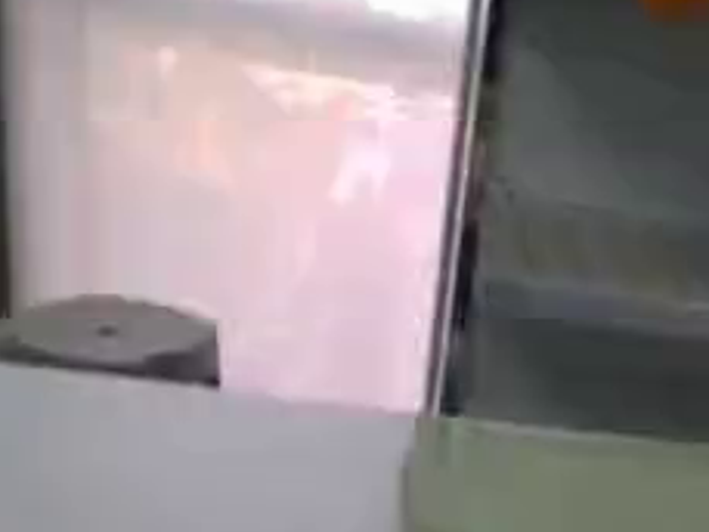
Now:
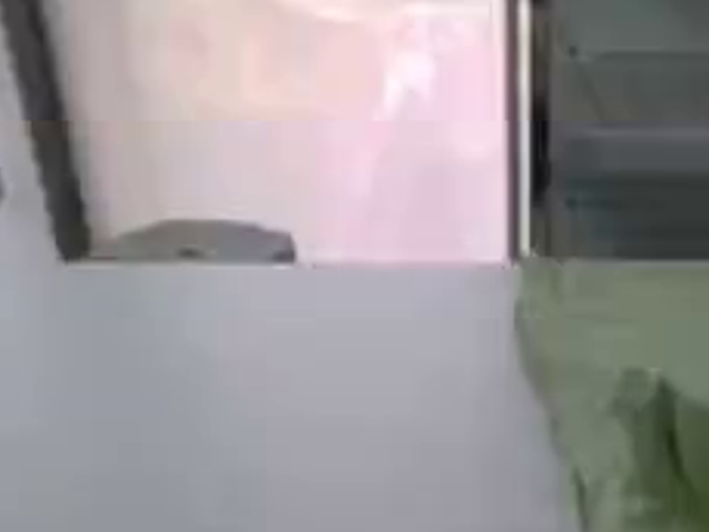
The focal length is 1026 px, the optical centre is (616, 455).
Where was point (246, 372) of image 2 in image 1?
[145, 498]
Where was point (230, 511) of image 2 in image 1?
out of view
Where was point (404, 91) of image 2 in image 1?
[348, 202]
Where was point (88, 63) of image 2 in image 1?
[40, 131]
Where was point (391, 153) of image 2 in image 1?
[327, 257]
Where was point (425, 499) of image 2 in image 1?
out of view
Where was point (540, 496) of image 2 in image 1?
out of view
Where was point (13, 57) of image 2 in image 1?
out of view
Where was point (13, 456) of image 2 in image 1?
out of view
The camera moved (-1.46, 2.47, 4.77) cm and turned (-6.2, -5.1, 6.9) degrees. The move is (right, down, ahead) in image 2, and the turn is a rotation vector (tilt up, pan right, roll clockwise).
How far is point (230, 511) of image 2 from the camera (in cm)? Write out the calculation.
Same point in image 1: out of view, so can't triangulate
Depth ≈ 31.4 cm
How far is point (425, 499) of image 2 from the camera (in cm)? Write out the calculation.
Same point in image 1: out of view, so can't triangulate
Depth ≈ 32.3 cm
